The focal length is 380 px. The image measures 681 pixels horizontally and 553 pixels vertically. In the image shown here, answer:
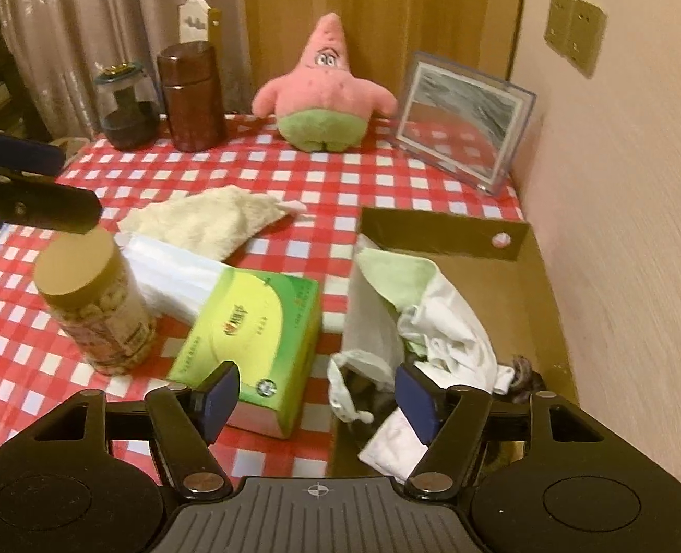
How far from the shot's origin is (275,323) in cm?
30.9

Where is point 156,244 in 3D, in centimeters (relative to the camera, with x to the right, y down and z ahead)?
(-22.4, -3.9, 44.2)

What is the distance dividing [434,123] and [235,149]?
340 millimetres

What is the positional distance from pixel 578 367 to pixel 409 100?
1.526ft

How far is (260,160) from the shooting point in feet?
2.017

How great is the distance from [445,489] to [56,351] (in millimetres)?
474

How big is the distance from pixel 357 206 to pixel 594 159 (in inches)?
12.57

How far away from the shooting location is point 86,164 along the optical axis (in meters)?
0.626

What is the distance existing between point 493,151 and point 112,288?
516 mm

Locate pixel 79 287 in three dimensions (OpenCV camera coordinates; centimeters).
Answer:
(-21.6, 0.9, 27.3)

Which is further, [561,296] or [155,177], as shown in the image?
[155,177]

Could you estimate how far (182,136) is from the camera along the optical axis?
24.56 inches

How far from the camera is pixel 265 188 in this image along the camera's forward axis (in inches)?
22.20

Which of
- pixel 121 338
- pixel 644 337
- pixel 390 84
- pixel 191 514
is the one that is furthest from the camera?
pixel 390 84

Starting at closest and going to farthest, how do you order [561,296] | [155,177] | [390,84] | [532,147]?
1. [561,296]
2. [532,147]
3. [155,177]
4. [390,84]

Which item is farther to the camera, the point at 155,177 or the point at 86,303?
the point at 155,177

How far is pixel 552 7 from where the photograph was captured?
387 mm

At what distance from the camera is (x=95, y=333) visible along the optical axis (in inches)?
12.10

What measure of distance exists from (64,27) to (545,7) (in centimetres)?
193.9

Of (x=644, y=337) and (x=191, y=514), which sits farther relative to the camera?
(x=644, y=337)

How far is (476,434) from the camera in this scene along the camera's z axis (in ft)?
0.238

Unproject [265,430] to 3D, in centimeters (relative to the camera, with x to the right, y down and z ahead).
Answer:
(-6.2, 13.0, 30.9)

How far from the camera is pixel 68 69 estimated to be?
1392 millimetres
